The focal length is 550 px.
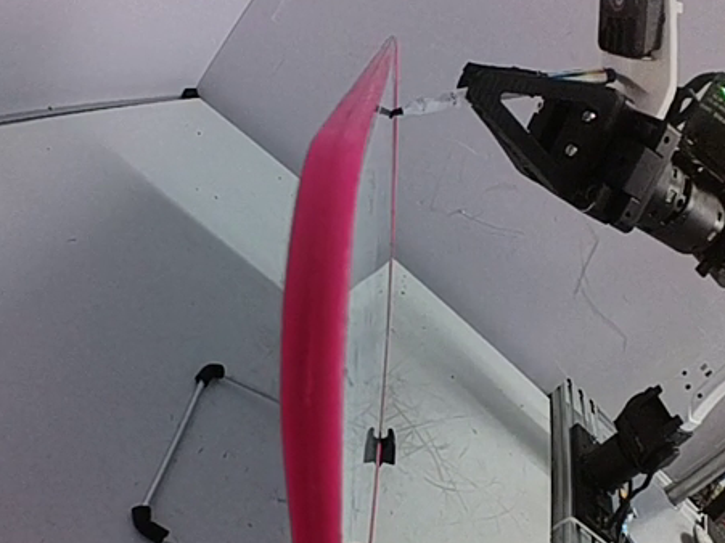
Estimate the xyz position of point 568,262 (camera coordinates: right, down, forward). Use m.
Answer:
(0.298, -0.015, 0.756)

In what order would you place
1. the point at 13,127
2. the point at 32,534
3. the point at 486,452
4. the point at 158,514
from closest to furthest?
the point at 32,534 → the point at 158,514 → the point at 13,127 → the point at 486,452

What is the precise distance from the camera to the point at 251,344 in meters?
0.458

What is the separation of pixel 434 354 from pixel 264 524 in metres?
0.367

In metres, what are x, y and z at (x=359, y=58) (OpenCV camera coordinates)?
(-0.002, -0.303, 0.741)

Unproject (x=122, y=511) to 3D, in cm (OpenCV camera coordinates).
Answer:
(-13.7, 13.7, 27.2)

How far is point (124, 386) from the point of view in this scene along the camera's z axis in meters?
0.340

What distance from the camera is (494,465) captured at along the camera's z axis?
557 millimetres

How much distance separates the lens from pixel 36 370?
30.0 cm

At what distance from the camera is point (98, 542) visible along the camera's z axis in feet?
0.814

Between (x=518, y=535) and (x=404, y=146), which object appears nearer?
(x=518, y=535)

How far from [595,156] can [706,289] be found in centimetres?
58.2

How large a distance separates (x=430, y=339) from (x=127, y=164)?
41.4 cm

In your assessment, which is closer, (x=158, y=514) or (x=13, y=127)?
(x=158, y=514)

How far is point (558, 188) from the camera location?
0.929 feet

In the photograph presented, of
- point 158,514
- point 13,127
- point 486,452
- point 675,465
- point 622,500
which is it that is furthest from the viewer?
point 675,465

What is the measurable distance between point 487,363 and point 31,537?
0.617 meters

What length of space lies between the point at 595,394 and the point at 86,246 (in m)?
0.751

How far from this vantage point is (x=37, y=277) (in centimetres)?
35.4

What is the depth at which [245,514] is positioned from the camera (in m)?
0.326

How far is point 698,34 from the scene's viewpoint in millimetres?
600

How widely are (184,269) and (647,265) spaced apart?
625mm

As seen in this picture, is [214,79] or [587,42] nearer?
[587,42]
